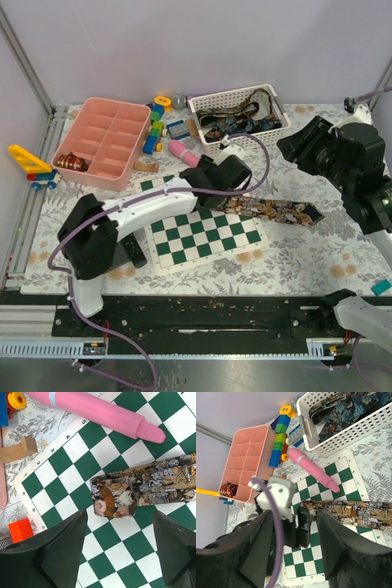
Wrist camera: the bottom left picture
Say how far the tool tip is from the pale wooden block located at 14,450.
It measures 26.7 cm.
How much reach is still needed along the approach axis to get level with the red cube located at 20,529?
6.4 cm.
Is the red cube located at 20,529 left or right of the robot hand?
For the red cube located at 20,529, it's left.
